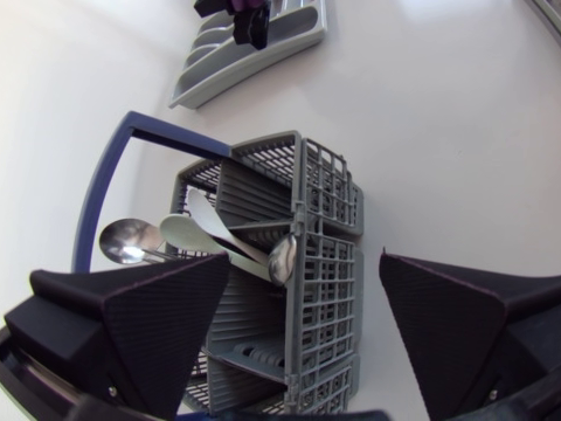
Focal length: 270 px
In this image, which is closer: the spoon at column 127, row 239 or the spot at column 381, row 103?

the spoon at column 127, row 239

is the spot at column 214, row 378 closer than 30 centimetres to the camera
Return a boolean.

True

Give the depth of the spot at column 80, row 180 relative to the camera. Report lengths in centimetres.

52.4 centimetres or so.

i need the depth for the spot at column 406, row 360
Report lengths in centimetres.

The camera is 18.8 centimetres from the spot at column 406, row 360.

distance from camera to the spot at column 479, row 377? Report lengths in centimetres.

The spot at column 479, row 377 sits about 3.9 centimetres away.

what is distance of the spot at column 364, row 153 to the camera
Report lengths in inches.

Approximately 10.2 inches.

